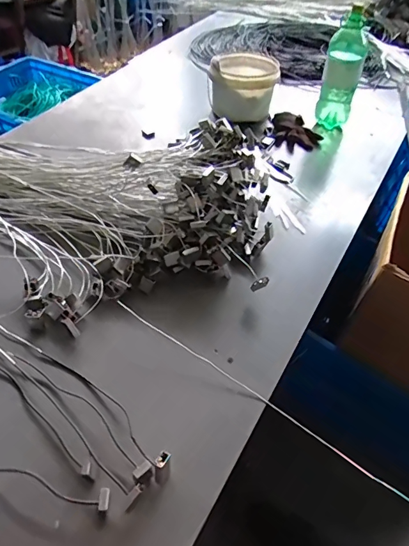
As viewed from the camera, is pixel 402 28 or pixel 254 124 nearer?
pixel 254 124

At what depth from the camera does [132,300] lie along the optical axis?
81.8 centimetres

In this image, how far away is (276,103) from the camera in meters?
1.567

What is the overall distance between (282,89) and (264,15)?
103.0cm

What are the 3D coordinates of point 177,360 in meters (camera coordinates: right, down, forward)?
(-0.044, 0.145, 0.704)

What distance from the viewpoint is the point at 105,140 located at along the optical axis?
4.154 feet

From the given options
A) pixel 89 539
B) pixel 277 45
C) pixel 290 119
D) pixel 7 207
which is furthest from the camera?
pixel 277 45

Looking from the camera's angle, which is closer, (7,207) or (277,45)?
(7,207)

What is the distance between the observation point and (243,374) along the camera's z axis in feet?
2.812

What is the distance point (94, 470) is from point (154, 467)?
8.3 centimetres

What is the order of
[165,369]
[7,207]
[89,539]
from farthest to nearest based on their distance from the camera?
[7,207] → [165,369] → [89,539]

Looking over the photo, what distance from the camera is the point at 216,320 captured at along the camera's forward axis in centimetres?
86.2

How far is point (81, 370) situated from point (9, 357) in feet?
0.418

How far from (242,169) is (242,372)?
41.4 cm

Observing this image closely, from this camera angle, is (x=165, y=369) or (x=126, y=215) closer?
(x=165, y=369)

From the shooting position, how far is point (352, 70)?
46.26 inches

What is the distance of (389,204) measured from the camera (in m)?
1.393

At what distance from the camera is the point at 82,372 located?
0.693 metres

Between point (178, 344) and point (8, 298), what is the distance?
0.346 meters

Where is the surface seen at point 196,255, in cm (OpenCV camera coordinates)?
(-1.5, -3.4, 81.6)

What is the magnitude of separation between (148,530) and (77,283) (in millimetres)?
469

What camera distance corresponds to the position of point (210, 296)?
2.823 ft

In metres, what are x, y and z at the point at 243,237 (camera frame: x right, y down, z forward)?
(0.077, -0.070, 0.834)
